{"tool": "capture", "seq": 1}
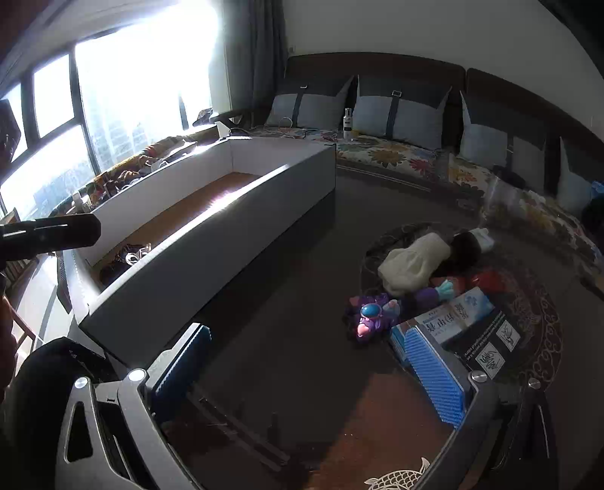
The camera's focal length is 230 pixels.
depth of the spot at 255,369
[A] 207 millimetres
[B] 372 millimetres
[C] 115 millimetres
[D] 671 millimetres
A
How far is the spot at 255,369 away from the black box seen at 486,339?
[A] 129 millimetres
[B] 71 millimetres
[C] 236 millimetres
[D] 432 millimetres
C
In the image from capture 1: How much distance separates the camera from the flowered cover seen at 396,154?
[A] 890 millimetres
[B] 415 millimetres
A
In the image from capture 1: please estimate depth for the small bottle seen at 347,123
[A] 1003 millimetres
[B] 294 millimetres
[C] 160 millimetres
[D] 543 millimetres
A
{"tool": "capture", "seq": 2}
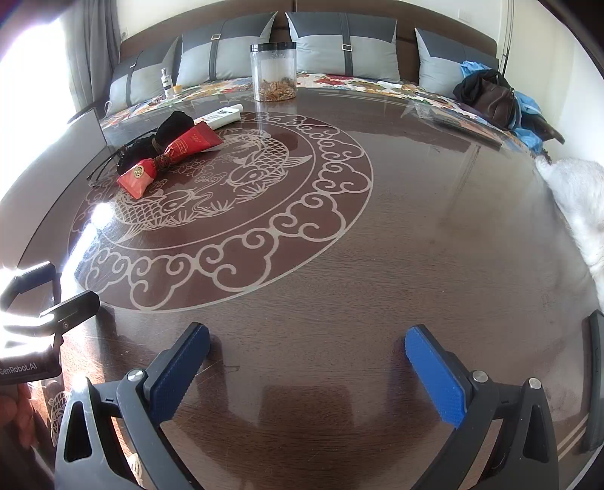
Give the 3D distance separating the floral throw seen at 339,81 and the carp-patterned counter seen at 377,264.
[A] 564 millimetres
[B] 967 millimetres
B
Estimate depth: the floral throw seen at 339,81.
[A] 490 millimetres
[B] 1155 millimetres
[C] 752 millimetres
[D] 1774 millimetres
C
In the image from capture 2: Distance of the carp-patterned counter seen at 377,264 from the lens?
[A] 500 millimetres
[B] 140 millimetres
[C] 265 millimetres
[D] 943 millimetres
B
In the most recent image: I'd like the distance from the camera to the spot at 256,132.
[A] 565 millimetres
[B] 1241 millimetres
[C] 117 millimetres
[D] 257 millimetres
D
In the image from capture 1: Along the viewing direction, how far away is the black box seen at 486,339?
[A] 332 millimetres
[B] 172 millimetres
B
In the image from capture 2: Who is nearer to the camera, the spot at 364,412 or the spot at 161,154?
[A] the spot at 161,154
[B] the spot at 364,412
B
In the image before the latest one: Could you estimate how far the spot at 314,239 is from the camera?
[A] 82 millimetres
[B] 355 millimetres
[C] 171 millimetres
B
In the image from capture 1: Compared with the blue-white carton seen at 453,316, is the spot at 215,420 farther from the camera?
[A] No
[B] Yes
A
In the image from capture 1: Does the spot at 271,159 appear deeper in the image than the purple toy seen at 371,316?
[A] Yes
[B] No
A
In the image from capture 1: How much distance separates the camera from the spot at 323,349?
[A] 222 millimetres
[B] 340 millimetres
A
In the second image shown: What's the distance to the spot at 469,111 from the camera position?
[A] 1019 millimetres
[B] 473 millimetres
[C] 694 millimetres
C
